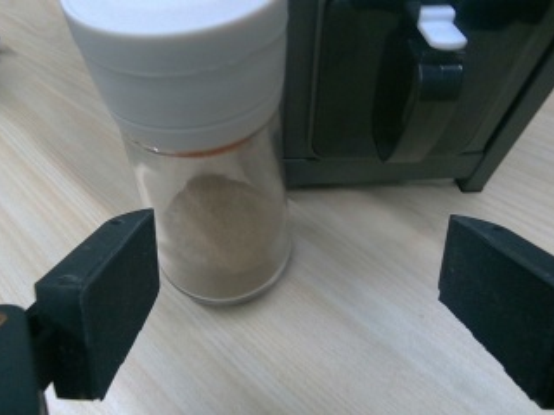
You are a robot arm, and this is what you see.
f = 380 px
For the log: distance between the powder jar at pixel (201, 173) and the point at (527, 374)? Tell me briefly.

3.8 inches or so.

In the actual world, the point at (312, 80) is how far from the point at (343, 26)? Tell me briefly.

Straight line: 1.0 inches.

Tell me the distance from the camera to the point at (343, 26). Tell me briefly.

It's roughly 5.5 inches from the lens.

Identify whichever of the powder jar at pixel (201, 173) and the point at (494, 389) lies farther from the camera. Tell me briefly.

It's the point at (494, 389).

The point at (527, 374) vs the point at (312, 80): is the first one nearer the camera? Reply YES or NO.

YES.

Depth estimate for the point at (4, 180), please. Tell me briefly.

I'd say 8.7 inches.

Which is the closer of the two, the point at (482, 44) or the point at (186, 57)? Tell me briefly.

The point at (186, 57) sits closer.

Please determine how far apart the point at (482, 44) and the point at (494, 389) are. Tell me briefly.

Just about 5.4 inches.

